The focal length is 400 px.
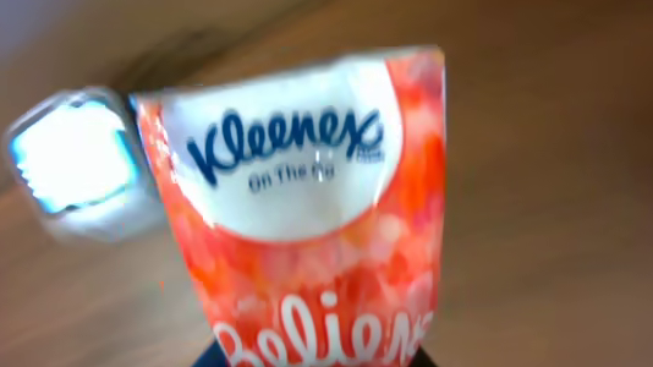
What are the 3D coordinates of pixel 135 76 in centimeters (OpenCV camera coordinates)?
(-19.0, -10.6, 38.8)

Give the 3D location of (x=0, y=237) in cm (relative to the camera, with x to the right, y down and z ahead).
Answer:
(-38.4, 6.4, 45.3)

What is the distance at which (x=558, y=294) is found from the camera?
0.272m

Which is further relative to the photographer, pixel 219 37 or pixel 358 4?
pixel 219 37

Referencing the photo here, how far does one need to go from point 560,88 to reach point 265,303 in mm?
300

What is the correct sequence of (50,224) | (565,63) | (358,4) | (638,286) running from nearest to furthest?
(638,286)
(565,63)
(358,4)
(50,224)

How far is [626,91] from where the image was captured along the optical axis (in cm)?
27.4

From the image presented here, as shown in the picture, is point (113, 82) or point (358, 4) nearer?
point (358, 4)

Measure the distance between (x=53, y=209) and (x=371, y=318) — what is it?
36.9 centimetres

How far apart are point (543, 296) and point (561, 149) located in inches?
4.07

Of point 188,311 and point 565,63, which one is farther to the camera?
point 188,311

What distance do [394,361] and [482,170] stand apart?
0.256 meters

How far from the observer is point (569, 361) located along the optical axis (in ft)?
0.869

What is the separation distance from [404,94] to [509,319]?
26.9 centimetres

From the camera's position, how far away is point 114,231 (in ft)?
1.205

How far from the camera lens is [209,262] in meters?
0.063

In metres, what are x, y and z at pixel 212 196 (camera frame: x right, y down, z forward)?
(-0.018, 0.002, 0.061)

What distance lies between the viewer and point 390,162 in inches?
2.47

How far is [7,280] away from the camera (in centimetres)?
43.9

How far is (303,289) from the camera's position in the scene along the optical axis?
6.1cm

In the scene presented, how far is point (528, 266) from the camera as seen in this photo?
0.280m

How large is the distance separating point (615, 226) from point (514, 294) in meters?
0.079

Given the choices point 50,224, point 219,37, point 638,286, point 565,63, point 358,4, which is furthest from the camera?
point 50,224
